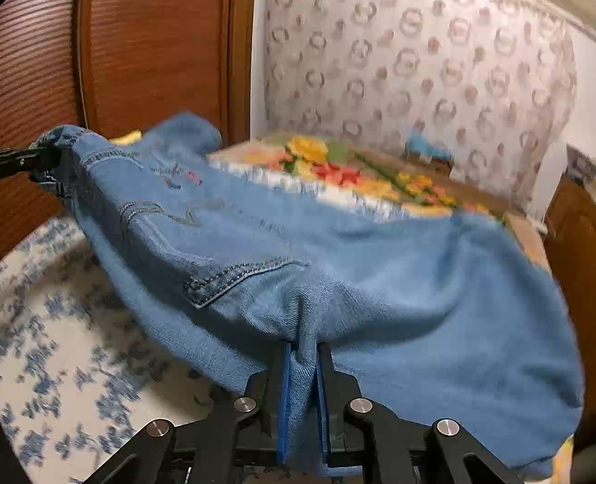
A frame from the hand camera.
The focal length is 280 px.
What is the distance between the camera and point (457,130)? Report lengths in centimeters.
Its depth is about 165.8 cm.

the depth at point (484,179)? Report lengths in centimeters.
About 170.6 cm from the camera.

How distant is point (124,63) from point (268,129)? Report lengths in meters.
1.719 m

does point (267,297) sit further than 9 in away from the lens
No

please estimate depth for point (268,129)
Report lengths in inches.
Close to 93.0 in.

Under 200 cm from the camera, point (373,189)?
Yes

